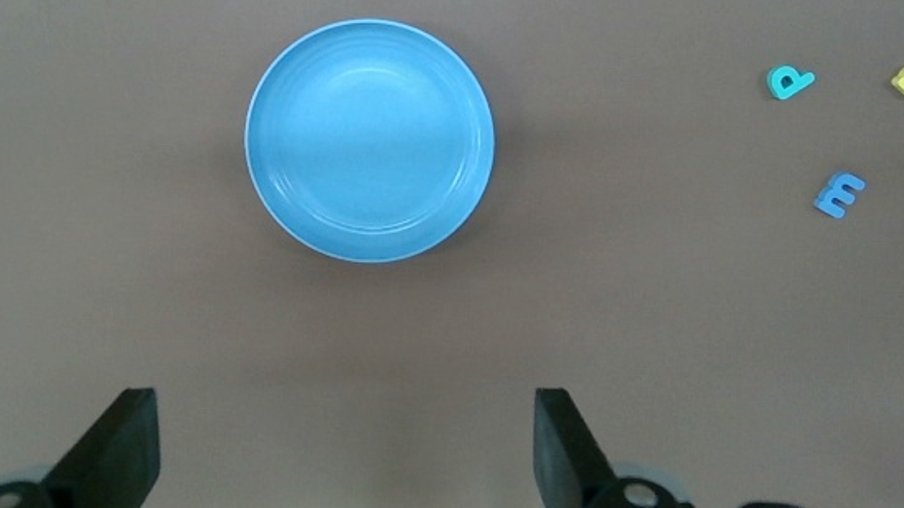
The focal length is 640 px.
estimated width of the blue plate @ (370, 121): 196 millimetres
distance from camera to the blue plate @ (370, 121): 517 millimetres
